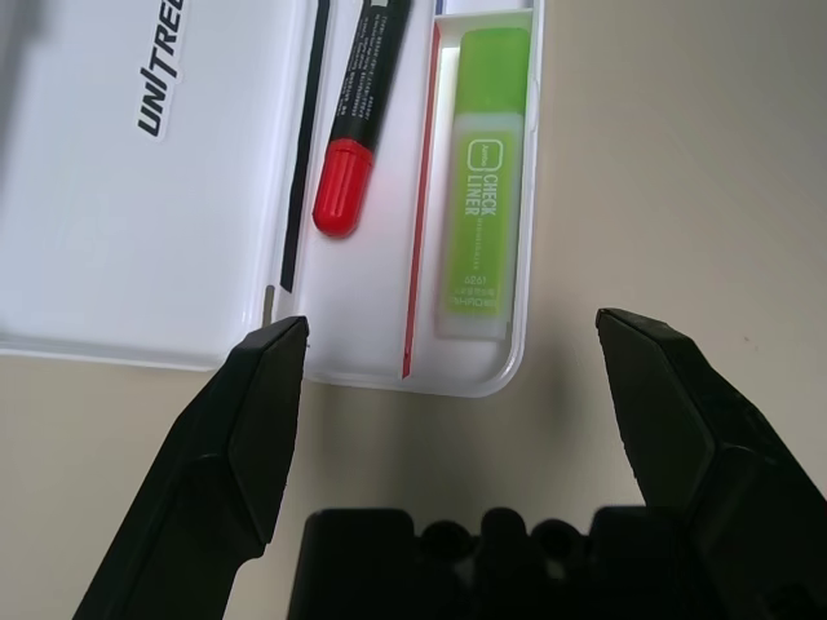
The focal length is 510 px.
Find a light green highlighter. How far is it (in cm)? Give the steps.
Position in the image: (485, 194)
Edges: (450, 172), (521, 178)
Size in the image = √((521 − 450)² + (178 − 172)²) = 71 px
Actual size ≈ 2.4 cm
Depth = focal length × actual size / size in the image = 510 × 2.4 / 71 = 17.2 cm
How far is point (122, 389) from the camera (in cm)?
19.2
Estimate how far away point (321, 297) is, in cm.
18.3
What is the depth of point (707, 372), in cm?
8.6
